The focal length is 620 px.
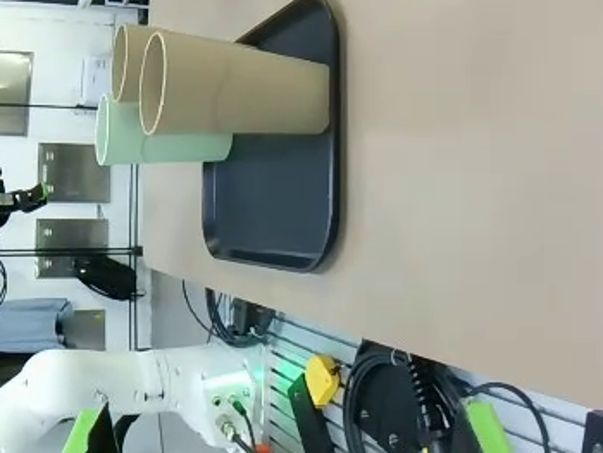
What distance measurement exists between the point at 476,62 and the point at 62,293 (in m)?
4.24

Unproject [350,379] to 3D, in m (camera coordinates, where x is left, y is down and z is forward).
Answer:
(-0.061, 0.188, 0.754)

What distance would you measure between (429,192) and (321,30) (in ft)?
0.71

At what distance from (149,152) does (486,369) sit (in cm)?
48.4

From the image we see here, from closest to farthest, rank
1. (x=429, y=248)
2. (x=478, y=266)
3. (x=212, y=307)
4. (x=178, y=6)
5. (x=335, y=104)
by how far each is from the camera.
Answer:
(x=478, y=266) < (x=429, y=248) < (x=335, y=104) < (x=178, y=6) < (x=212, y=307)

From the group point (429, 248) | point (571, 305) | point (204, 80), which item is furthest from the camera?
point (204, 80)

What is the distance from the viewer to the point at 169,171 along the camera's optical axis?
3.382 ft

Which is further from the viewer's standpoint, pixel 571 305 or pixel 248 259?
pixel 248 259

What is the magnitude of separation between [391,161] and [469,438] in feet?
1.19

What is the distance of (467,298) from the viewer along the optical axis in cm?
39.8

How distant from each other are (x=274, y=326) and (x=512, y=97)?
703mm

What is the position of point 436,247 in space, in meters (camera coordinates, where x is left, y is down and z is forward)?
(-0.093, 0.014, 0.425)

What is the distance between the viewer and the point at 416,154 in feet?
1.47

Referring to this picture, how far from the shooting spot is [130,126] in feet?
2.26

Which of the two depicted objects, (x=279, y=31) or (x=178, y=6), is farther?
(x=178, y=6)

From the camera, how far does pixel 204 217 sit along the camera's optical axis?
819 mm

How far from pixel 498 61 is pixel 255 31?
1.190ft

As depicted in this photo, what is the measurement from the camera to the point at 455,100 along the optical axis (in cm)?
40.8

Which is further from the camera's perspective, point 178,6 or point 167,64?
point 178,6

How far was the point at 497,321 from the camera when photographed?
0.37m

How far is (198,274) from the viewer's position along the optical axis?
88.1 centimetres

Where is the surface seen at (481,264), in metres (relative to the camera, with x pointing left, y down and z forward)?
(-0.114, 0.023, 0.386)

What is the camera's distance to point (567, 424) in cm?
47.6
